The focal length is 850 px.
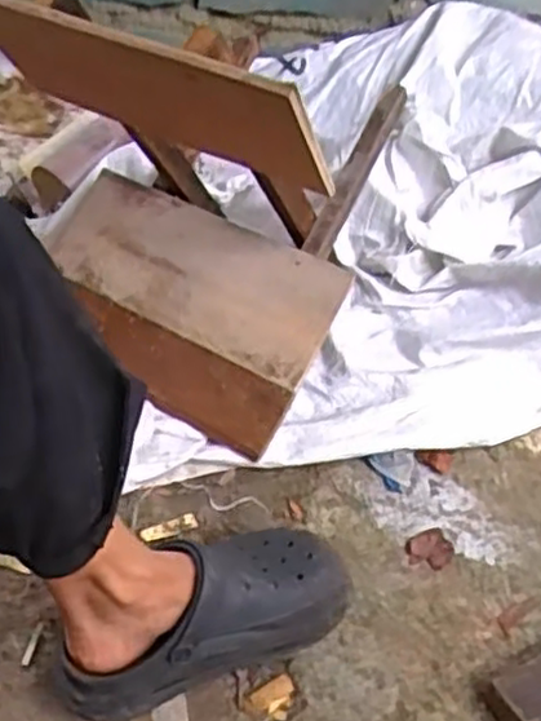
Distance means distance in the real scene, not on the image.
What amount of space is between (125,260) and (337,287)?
265mm

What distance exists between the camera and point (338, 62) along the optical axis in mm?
1280

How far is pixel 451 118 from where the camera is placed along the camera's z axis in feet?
3.808

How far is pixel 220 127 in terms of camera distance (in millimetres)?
747

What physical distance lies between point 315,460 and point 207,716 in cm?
28.5

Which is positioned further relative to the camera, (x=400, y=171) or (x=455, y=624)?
(x=400, y=171)

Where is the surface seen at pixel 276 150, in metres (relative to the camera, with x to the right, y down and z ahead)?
(0.006, -0.183, 0.736)

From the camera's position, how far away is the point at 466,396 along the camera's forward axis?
3.240 ft

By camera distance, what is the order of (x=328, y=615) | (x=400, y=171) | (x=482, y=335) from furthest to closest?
(x=400, y=171) > (x=482, y=335) > (x=328, y=615)

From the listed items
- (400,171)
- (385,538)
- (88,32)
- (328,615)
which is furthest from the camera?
(400,171)

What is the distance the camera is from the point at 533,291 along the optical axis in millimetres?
1027

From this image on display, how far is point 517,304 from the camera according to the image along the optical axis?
1021 mm

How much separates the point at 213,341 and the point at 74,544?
0.379m

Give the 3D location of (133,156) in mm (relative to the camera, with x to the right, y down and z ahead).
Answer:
(-178, -266, 1089)

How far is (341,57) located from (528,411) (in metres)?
0.618

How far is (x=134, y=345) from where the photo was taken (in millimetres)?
974

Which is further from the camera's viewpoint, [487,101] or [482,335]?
[487,101]

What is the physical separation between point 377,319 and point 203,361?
9.72 inches

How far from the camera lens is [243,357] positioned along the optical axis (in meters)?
0.945

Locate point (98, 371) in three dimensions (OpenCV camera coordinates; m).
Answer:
(-0.122, 0.008, 0.601)

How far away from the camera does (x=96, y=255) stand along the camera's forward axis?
3.403 ft

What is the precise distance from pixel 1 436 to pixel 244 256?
0.562m

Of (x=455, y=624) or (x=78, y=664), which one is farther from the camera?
(x=455, y=624)
